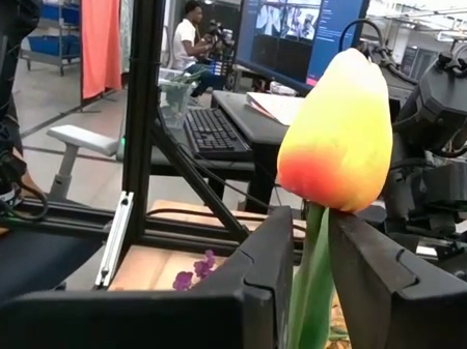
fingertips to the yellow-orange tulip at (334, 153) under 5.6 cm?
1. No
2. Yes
2.
